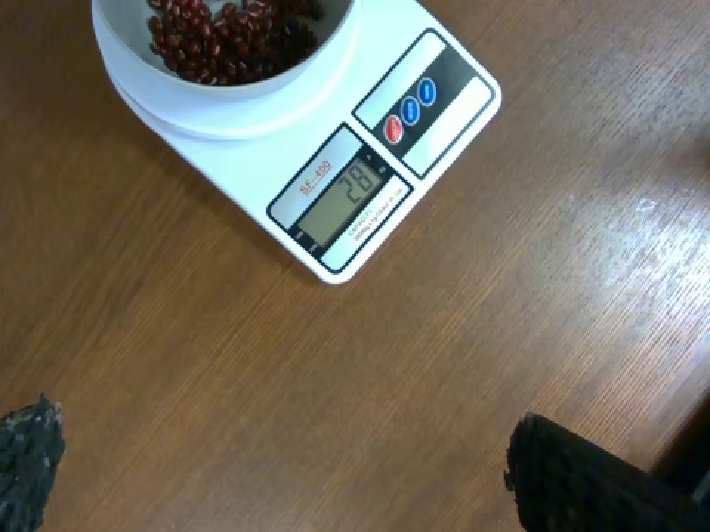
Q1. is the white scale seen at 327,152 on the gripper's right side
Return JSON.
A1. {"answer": true}

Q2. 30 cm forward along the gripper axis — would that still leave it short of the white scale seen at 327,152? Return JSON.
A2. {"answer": false}

